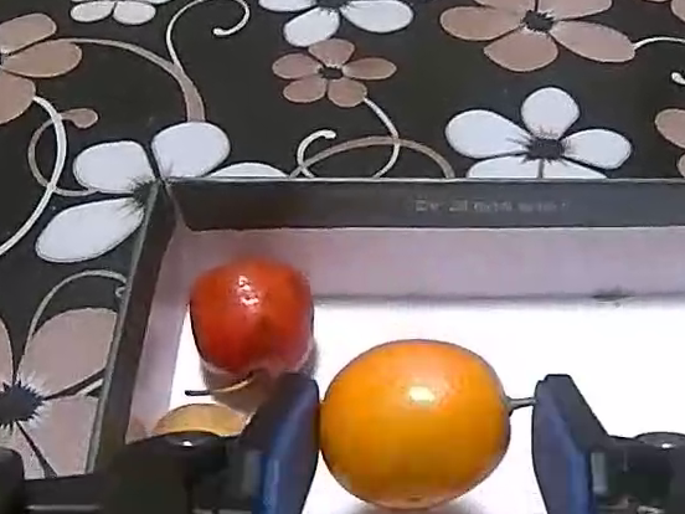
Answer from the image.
Operator: Suppose the orange near (415,423) leans over sideways onto the red apple. Which side of the orange near (415,423) should be propped, left or right, camera's view? Format: JSON
Robot: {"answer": "left"}
Operator: After turning the image 90 degrees counterclockwise, is the orange near (415,423) above or below the red apple? Format: JSON
Robot: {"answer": "above"}
